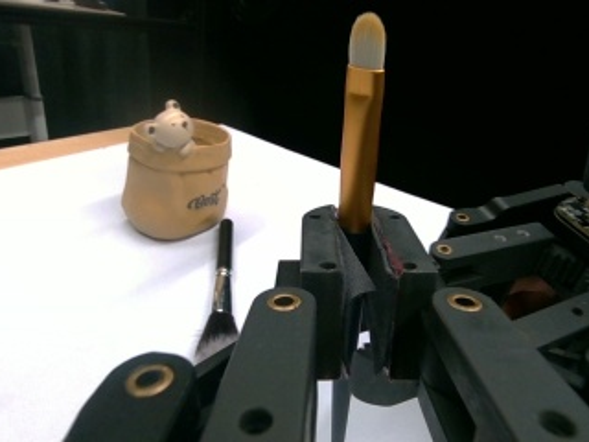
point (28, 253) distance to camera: 28.6 centimeters
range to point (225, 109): 139.1 centimeters
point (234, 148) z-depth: 53.4 centimeters
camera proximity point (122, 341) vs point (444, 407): point (444, 407)
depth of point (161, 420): 5.0 centimeters
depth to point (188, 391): 5.6 centimeters
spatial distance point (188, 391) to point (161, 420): 0.6 centimeters
